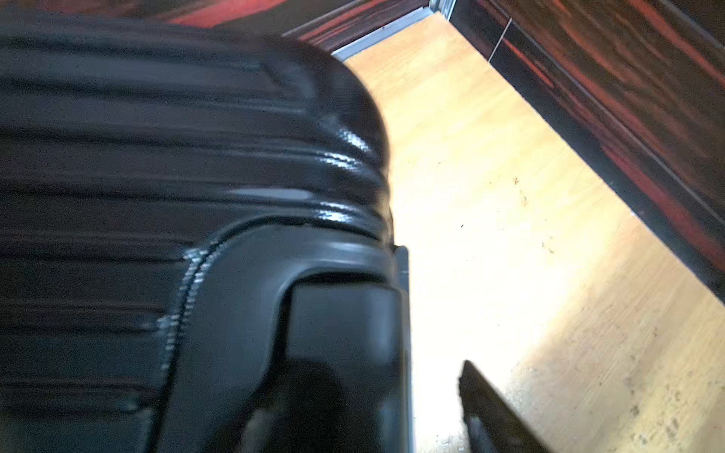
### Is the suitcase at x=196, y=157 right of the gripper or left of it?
left

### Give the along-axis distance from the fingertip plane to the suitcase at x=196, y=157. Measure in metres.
about 0.033 m

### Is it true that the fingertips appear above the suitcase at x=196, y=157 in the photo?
no

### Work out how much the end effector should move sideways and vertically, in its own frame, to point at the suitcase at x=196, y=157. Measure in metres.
0.063 m left, 0.067 m up

